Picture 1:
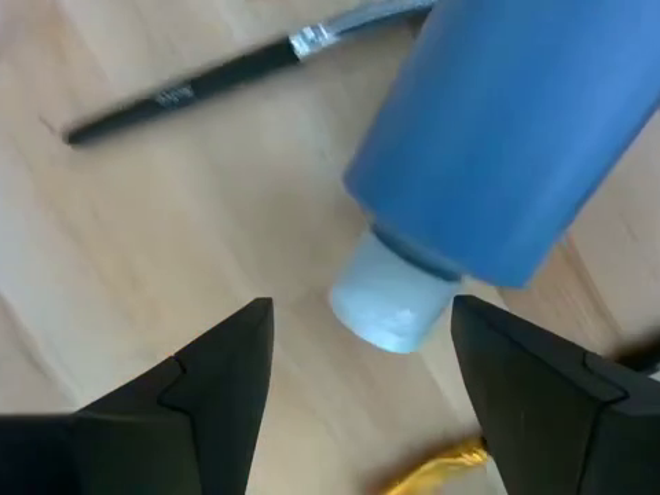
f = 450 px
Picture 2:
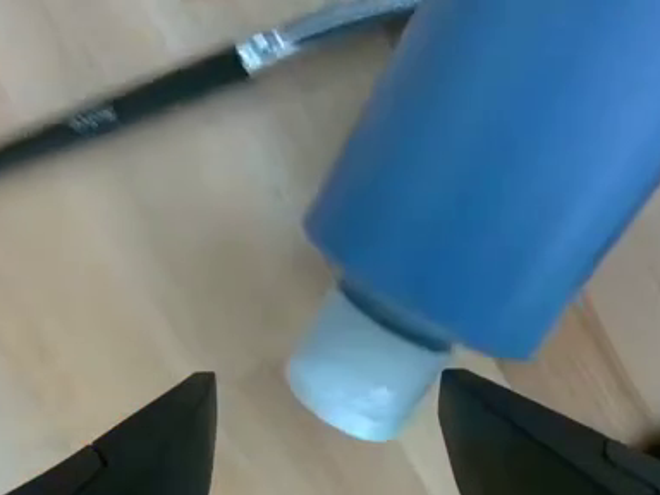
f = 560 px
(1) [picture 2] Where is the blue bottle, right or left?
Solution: right
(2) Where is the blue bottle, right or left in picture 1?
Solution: right
